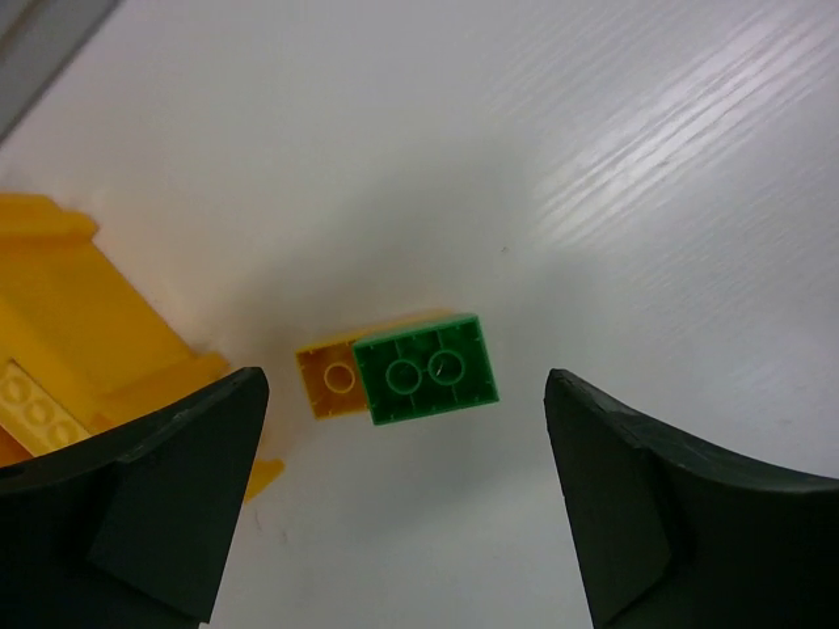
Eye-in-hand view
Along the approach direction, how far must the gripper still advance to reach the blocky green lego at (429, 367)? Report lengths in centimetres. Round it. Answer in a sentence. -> The along-axis distance from the fingertips to the blocky green lego at (429, 367) works out to 2 centimetres.
